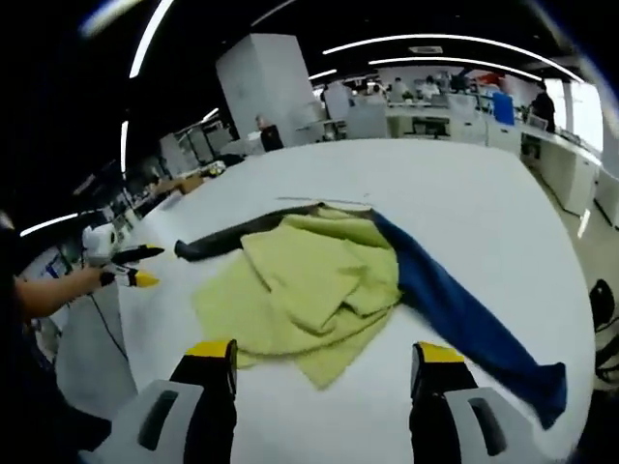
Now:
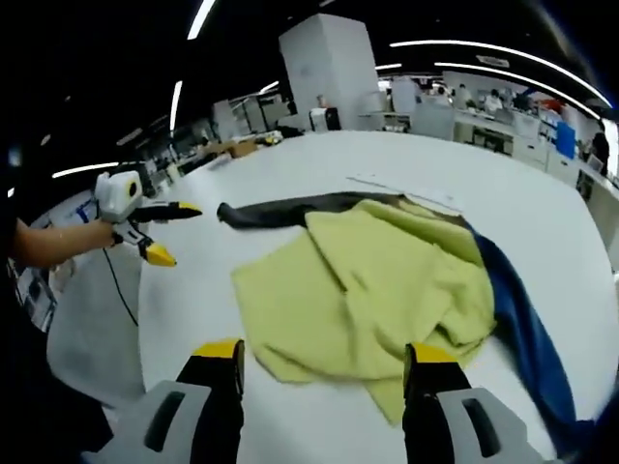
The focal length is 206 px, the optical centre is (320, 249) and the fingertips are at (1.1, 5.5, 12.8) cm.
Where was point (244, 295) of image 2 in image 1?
[201, 311]
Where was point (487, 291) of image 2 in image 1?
[393, 267]
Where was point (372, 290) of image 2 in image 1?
[290, 286]
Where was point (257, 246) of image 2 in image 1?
[208, 271]
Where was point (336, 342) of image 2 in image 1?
[268, 331]
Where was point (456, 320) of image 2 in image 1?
[361, 296]
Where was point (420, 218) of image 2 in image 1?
[331, 221]
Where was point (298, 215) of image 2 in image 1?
[237, 240]
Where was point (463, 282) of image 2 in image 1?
[368, 265]
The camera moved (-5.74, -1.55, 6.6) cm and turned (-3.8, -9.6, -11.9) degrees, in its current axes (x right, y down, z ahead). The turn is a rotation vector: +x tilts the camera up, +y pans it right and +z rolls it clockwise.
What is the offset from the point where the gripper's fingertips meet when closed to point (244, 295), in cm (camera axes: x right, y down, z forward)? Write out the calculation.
Match in image 1: (201, 311)
Lens distortion: too large to triangulate
Depth: about 25.7 cm
Right of the camera: about -10.1 cm
Down from the camera: about 6.2 cm
From the fingertips = (right, down, depth) - fingertips = (-10.1, 6.2, 25.7) - (1.1, 5.5, 12.8) = (-11.2, 0.7, 12.9) cm
Between the fingers? no
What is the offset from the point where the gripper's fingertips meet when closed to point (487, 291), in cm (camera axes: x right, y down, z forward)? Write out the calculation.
Match in image 1: (393, 267)
Lens distortion: too large to triangulate
Depth: about 16.8 cm
Right of the camera: about 18.6 cm
Down from the camera: about 4.7 cm
From the fingertips = (right, down, depth) - fingertips = (18.6, 4.7, 16.8) - (1.1, 5.5, 12.8) = (17.5, -0.8, 4.0) cm
Between the fingers? no
